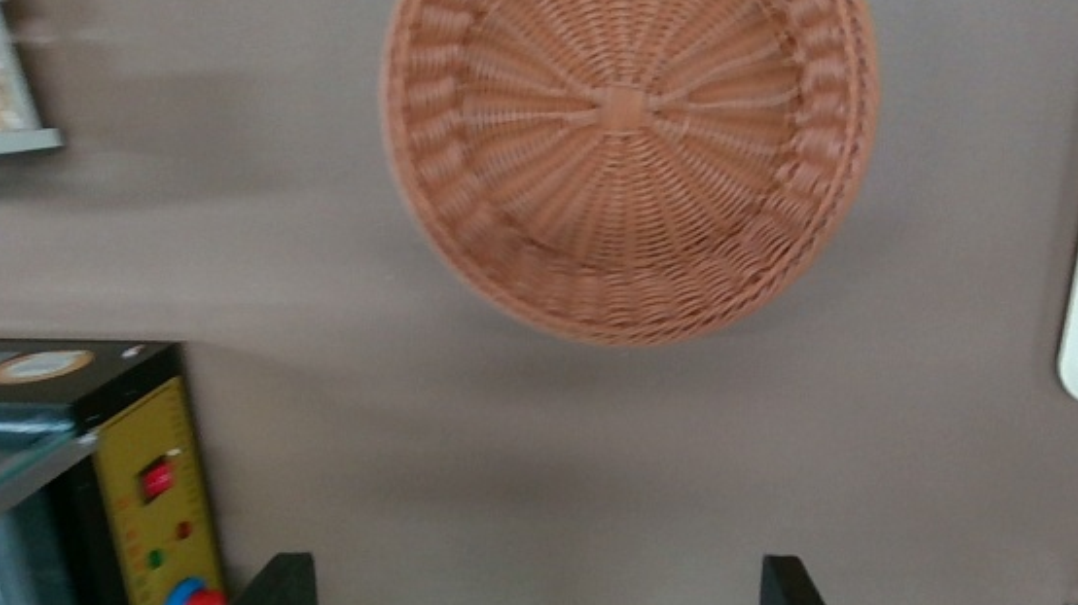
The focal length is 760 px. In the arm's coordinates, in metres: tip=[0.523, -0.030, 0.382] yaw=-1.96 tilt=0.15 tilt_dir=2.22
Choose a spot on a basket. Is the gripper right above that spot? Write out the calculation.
Basket: at (631, 61)
Going straight down, the gripper lands at: (621, 244)
Gap right in the image ≈ 0.007 m
Gap up in the image ≈ 0.117 m
Image right, in the arm's axes = (cos(yaw), sin(yaw)) = (cos(-1.96), sin(-1.96)) = (-0.379, -0.925)
Image up, in the arm's axes = (-sin(yaw), cos(yaw)) = (0.925, -0.379)
Move = gap right * image right + gap up * image up = 0.007 * (-0.379, -0.925) + 0.117 * (0.925, -0.379) = (0.106, -0.051) m
Goal = tip + move = (0.523, -0.030) + (0.106, -0.051) = (0.629, -0.081) m
Distance to move = sqrt(0.106^2 + (-0.051)^2) = 0.118 m
Lined up (within 0.02 m)? 0.118 >= 0.02, so no
